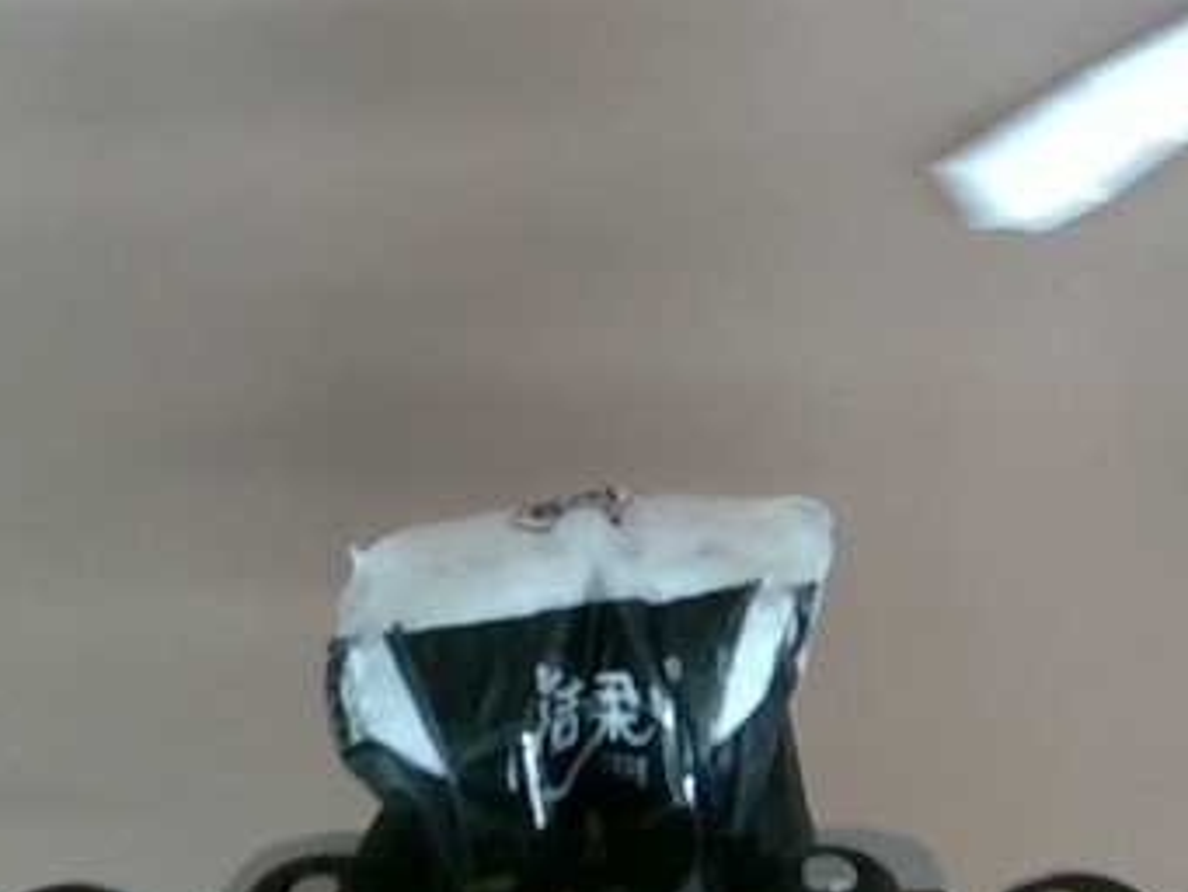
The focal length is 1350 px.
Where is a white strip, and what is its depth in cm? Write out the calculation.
Position in the image: (1102, 130)
Edges: (1095, 68), (1154, 163)
Apparent span = √((1154 − 1095)² + (163 − 68)²) = 112 px
Actual span ≈ 2.5 cm
Distance = focal length × actual span / apparent span = 1350 × 2.5 / 112 = 30.1 cm
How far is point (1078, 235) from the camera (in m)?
0.307
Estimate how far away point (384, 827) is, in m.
0.126
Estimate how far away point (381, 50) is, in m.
0.305
